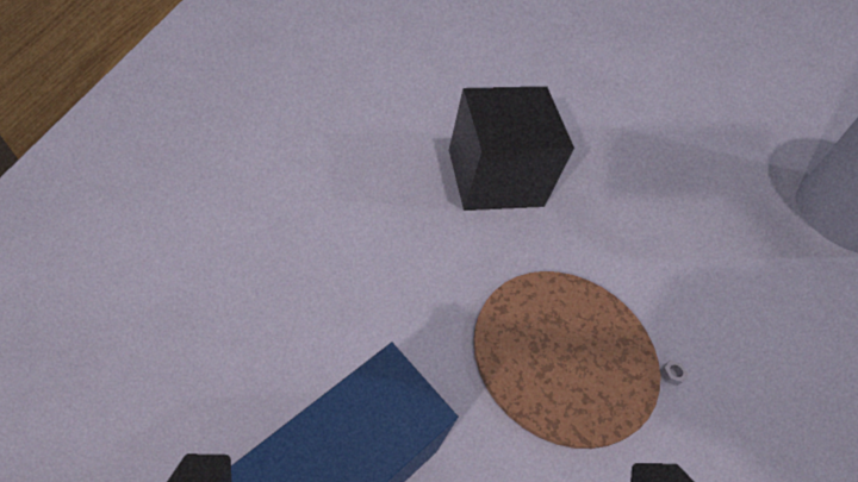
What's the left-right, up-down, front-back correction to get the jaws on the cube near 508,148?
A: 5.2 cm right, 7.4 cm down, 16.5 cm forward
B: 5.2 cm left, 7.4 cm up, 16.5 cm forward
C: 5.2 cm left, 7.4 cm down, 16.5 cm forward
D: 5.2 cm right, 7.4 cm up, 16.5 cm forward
D
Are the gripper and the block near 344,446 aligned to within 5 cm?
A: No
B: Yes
B
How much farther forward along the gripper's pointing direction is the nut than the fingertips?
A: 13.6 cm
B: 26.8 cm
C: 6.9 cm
A
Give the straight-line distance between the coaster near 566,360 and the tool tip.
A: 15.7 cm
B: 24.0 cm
A
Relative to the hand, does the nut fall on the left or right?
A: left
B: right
B
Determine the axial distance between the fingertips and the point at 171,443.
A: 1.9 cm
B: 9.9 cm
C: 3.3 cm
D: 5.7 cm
B
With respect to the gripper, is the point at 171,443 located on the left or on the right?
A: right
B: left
B
